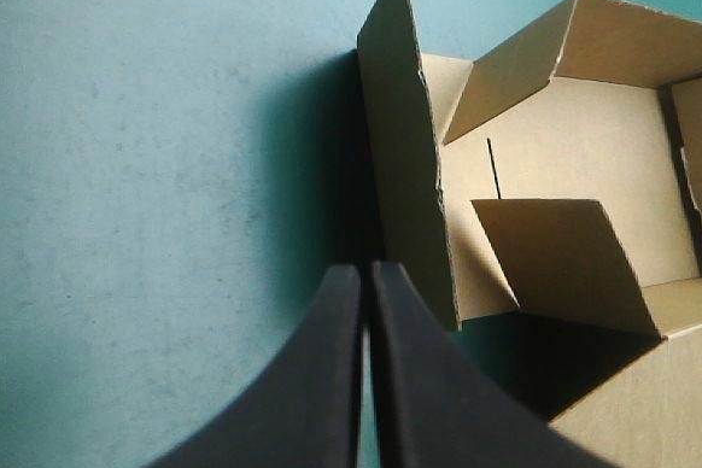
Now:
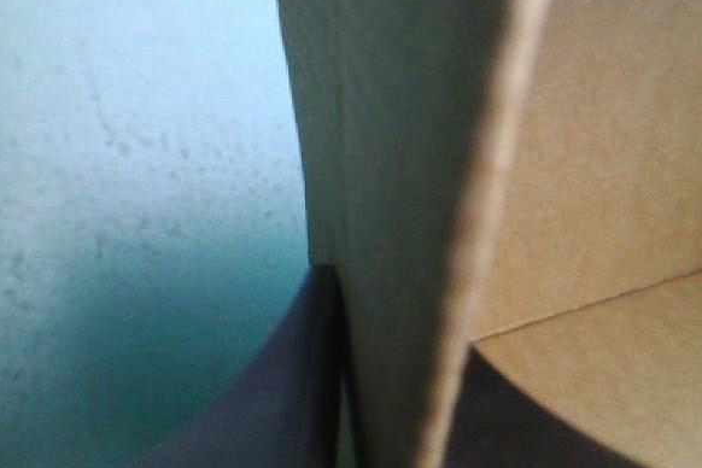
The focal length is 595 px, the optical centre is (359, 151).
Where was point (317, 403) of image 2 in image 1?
on the gripper
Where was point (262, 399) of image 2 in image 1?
on the gripper
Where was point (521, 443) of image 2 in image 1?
on the gripper
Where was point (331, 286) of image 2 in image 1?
on the gripper
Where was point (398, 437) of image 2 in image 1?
on the gripper
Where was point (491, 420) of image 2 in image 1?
on the gripper
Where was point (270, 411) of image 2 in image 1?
on the gripper
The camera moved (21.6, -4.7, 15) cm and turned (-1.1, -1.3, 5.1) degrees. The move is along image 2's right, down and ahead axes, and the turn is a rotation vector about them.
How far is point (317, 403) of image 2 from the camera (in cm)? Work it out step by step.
Same point in image 1: it moves with the camera, so can't triangulate
Estimated depth ≈ 7.2 cm
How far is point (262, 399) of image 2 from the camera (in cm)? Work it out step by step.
Same point in image 1: it moves with the camera, so can't triangulate
Estimated depth ≈ 7.2 cm
